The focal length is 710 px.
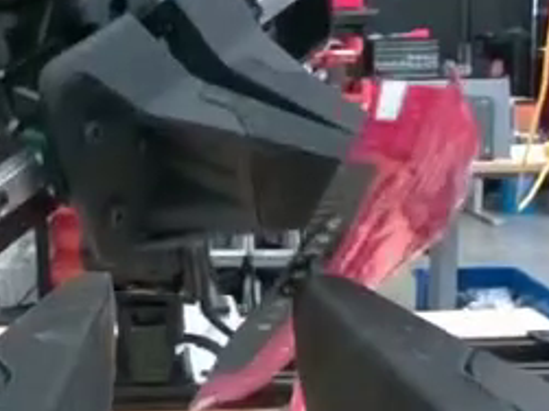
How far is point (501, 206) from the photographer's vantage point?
420.9 cm

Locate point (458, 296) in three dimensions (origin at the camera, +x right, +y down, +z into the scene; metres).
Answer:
(0.647, 0.325, 2.767)

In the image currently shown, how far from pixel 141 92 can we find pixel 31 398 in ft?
0.330

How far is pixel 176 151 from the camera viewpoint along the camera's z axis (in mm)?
156

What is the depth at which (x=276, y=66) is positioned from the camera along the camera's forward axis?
0.168 m

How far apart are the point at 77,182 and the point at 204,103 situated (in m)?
0.035

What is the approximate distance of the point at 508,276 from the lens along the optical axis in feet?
9.582

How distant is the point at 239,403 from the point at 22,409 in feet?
1.645

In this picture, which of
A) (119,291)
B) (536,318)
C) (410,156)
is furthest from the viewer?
(536,318)

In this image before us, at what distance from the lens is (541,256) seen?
11.089ft

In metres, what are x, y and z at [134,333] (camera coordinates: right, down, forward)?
(-0.106, 0.096, 0.527)

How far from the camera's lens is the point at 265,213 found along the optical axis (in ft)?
0.512

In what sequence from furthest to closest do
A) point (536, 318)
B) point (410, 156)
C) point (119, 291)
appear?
1. point (536, 318)
2. point (119, 291)
3. point (410, 156)

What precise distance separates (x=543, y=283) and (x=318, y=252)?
3084 mm

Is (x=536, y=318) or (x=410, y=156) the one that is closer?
(x=410, y=156)

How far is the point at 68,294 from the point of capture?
9.1cm

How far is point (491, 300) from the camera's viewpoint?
9.062 feet

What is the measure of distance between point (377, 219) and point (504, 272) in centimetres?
291.3

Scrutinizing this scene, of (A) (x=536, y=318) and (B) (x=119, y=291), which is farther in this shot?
(A) (x=536, y=318)

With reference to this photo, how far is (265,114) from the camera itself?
15.3 cm

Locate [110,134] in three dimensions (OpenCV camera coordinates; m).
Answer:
(-0.037, -0.016, 0.155)

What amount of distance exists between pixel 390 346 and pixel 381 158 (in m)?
0.070
